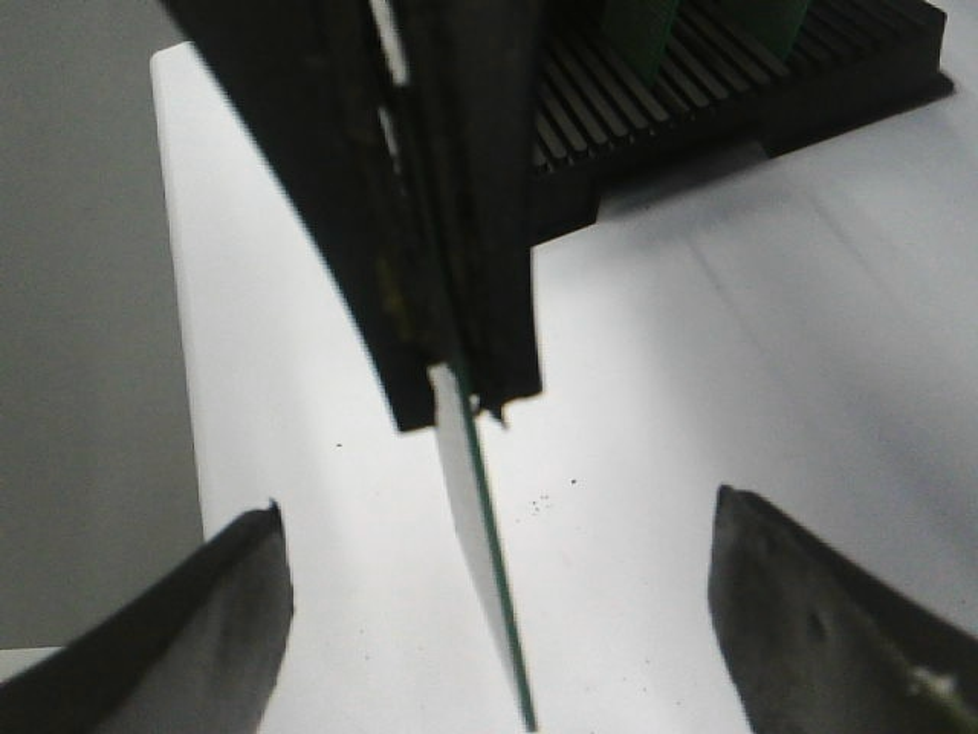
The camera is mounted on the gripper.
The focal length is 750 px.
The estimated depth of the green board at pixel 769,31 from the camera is 34.0 centimeters.
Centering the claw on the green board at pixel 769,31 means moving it 12.3 centimeters right and 8.5 centimeters up.
